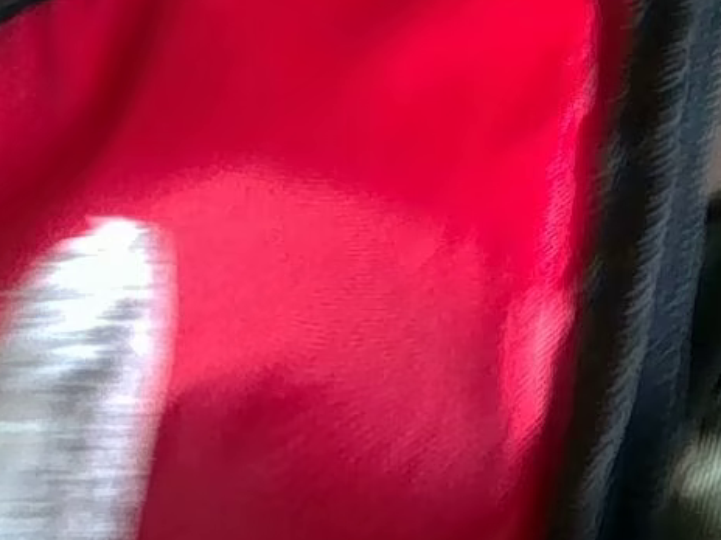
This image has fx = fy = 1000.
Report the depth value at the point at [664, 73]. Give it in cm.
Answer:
16.1
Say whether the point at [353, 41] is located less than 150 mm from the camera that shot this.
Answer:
No.
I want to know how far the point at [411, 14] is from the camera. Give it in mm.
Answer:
191
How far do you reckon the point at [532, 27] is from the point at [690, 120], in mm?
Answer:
34
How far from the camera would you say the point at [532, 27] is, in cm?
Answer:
17.7
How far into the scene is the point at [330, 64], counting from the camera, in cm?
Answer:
20.1
